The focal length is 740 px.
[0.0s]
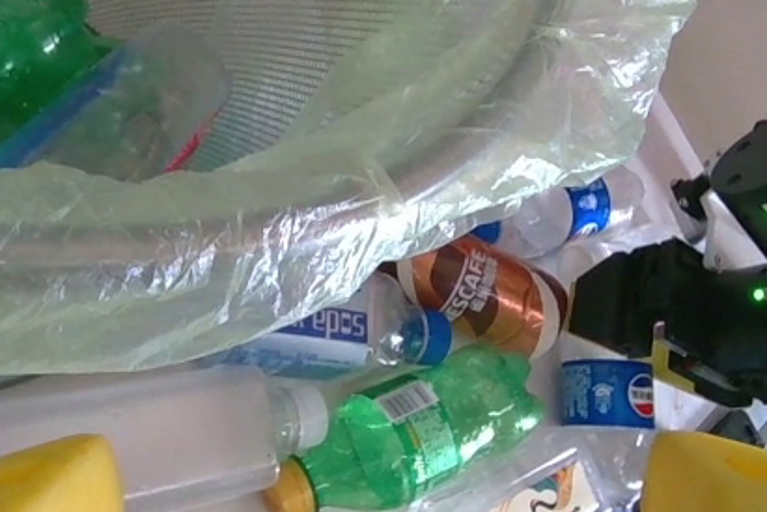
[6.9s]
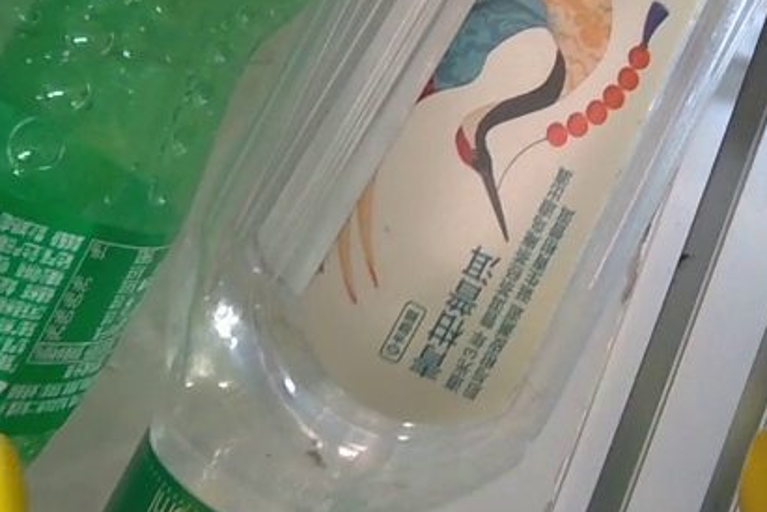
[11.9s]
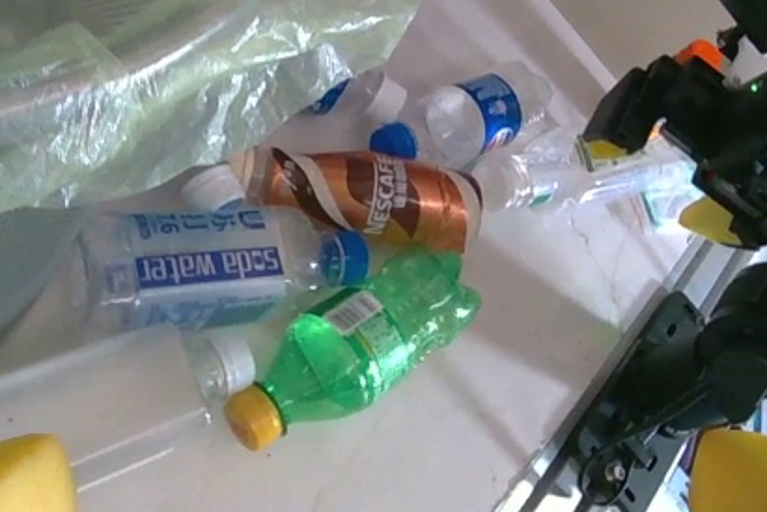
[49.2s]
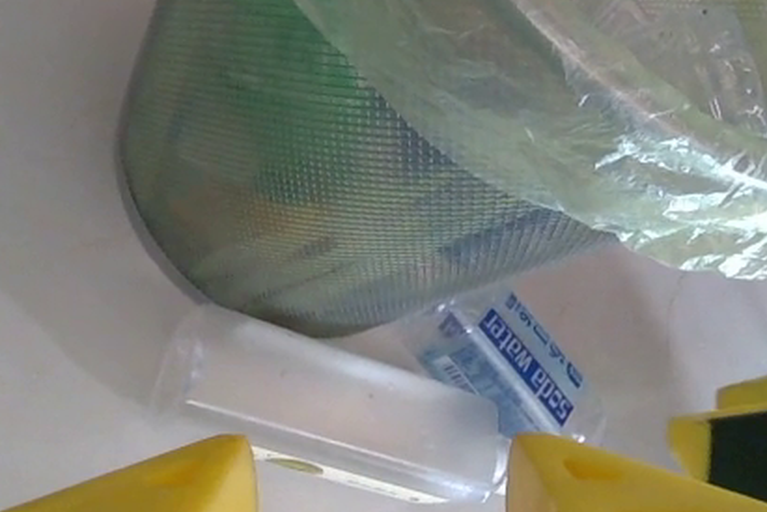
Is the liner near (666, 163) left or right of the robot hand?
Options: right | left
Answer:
right
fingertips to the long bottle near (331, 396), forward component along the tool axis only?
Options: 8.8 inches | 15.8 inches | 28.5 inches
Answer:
8.8 inches
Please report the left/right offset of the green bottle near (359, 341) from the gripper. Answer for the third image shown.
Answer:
left 0.3 inches
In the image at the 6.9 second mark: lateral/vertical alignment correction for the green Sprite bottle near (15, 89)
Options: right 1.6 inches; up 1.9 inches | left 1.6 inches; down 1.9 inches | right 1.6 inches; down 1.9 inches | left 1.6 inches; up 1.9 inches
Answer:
left 1.6 inches; up 1.9 inches
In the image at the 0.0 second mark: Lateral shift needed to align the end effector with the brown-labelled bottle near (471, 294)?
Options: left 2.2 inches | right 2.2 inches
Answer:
right 2.2 inches
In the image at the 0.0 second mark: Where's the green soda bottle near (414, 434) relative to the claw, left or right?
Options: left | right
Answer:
right
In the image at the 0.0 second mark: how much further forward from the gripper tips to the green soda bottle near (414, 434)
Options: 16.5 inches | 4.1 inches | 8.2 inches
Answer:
8.2 inches
